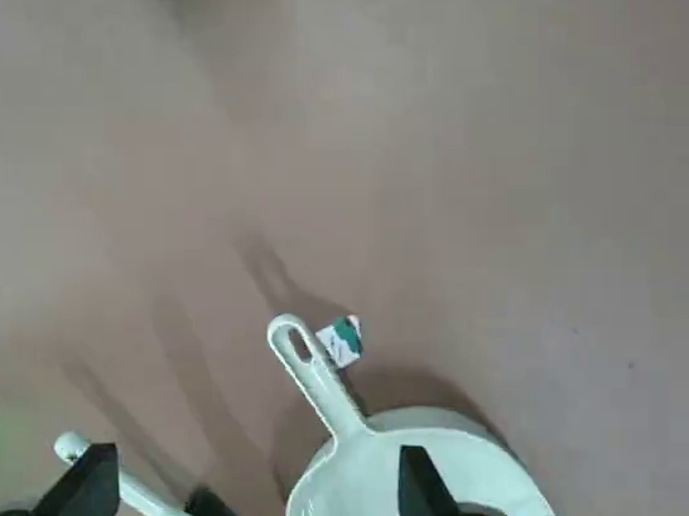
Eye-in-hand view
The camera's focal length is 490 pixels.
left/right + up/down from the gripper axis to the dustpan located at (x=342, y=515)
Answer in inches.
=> right 2.3 inches, down 8.2 inches
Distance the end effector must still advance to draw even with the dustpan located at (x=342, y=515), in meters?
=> approximately 0.305 meters
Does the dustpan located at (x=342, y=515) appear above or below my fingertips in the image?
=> below
